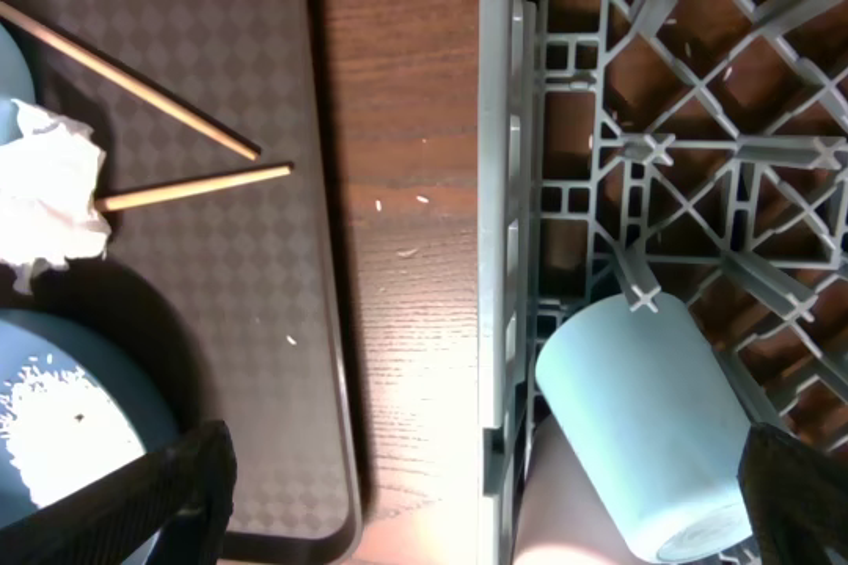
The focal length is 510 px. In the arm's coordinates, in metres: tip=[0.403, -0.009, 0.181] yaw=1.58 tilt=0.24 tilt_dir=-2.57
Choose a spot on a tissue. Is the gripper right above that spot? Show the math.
Tissue: pixel (54, 229)
Where the gripper would land: (540, 273)
Error right in the image ≈ -0.279 m
Error up in the image ≈ 0.018 m
Image right, in the arm's axes = (cos(yaw), sin(yaw)) = (cos(1.58), sin(1.58)) = (-0.009, 1.000)
Image up, in the arm's axes = (-sin(yaw), cos(yaw)) = (-1.000, -0.009)
Move = error right × image right + error up × image up = -0.279 × (-0.009, 1.000) + 0.018 × (-1.000, -0.009) = (-0.015, -0.279) m
New position = tip + move = (0.403, -0.009) + (-0.015, -0.279) = (0.388, -0.288) m
Length of the move = √((-0.015)² + (-0.279)²) = 0.279 m
Lined up (within 0.02 m)? 0.279 ≥ 0.02, so no
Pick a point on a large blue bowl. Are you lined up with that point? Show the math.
Large blue bowl: pixel (36, 335)
Where the gripper would land: (540, 273)
Error right in the image ≈ -0.290 m
Error up in the image ≈ -0.042 m
Image right, in the arm's axes = (cos(yaw), sin(yaw)) = (cos(1.58), sin(1.58)) = (-0.009, 1.000)
Image up, in the arm's axes = (-sin(yaw), cos(yaw)) = (-1.000, -0.009)
Move = error right × image right + error up × image up = -0.290 × (-0.009, 1.000) + (-0.042) × (-1.000, -0.009) = (0.045, -0.290) m
New position = tip + move = (0.403, -0.009) + (0.045, -0.290) = (0.448, -0.299) m
Length of the move = √(0.045² + (-0.290)²) = 0.293 m
Lined up (within 0.02 m)? 0.293 ≥ 0.02, so no
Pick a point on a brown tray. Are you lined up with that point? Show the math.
Brown tray: pixel (208, 295)
Where the gripper would land: (540, 273)
Error right in the image ≈ -0.205 m
Error up in the image ≈ -0.025 m
Image right, in the arm's axes = (cos(yaw), sin(yaw)) = (cos(1.58), sin(1.58)) = (-0.009, 1.000)
Image up, in the arm's axes = (-sin(yaw), cos(yaw)) = (-1.000, -0.009)
Move = error right × image right + error up × image up = -0.205 × (-0.009, 1.000) + (-0.025) × (-1.000, -0.009) = (0.027, -0.205) m
New position = tip + move = (0.403, -0.009) + (0.027, -0.205) = (0.430, -0.214) m
Length of the move = √(0.027² + (-0.205)²) = 0.207 m
Lined up (within 0.02 m)? 0.207 ≥ 0.02, so no
